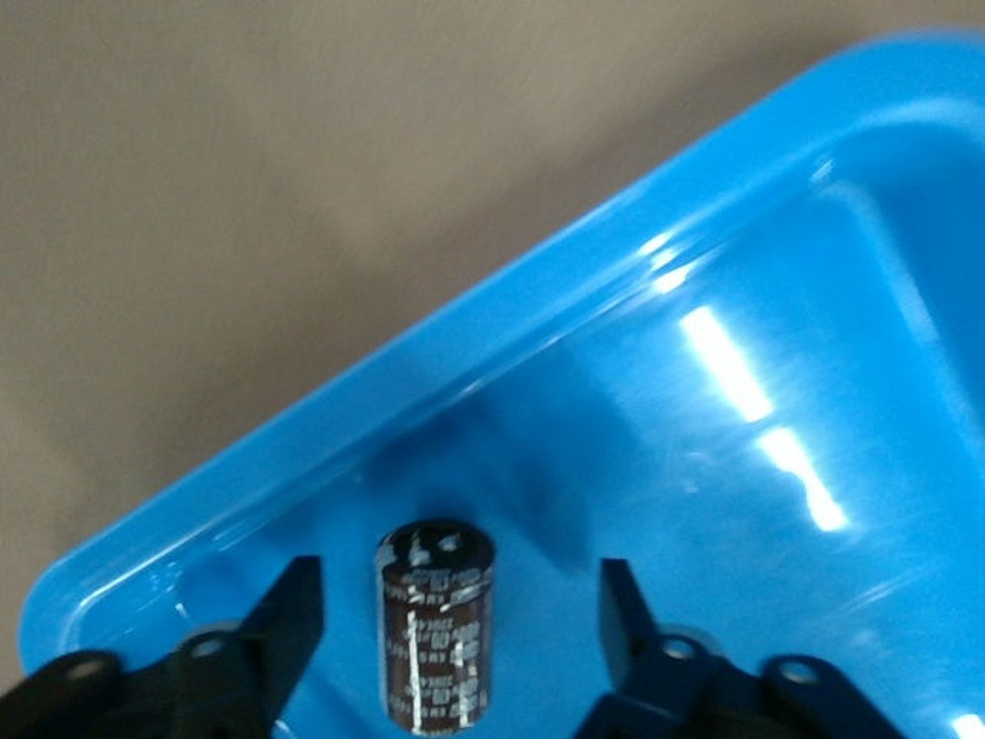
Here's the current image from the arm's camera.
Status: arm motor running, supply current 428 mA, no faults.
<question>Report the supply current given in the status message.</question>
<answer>428 mA</answer>
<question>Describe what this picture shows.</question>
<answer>A dark cylindrical capacitor with pale printed markings lies in a shiny blue plastic tray on a brownish surface, between two black gripper fingers.</answer>
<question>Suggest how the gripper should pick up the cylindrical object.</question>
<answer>Close gently around its sides.</answer>
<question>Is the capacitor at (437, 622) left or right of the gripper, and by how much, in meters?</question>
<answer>left by 0.003 m</answer>
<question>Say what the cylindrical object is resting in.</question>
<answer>A blue tray.</answer>
